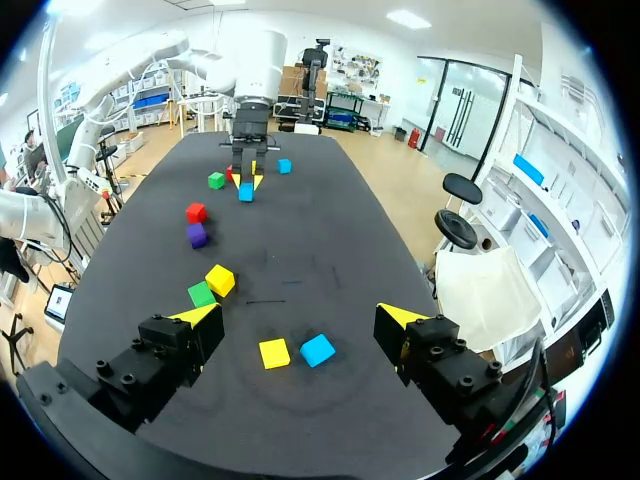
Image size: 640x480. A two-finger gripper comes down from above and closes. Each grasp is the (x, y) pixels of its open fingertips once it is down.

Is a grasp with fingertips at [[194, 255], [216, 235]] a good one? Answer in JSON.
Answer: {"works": false, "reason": "slips"}

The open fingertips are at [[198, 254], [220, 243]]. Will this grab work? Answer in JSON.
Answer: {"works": false, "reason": "misses"}

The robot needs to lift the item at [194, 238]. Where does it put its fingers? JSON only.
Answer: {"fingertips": [[184, 244], [210, 234]]}

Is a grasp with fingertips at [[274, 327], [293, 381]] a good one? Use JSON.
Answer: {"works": true}

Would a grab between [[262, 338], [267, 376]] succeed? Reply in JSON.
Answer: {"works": true}

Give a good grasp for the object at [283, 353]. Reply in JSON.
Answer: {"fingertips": [[254, 360], [294, 352]]}

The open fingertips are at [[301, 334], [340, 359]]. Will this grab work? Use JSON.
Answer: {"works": true}

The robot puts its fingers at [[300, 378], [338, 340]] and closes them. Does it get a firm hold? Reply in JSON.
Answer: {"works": true}

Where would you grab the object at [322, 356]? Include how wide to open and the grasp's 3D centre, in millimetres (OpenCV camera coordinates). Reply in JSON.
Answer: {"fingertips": [[298, 363], [331, 342]], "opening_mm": 54, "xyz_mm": [11, 155, 239]}

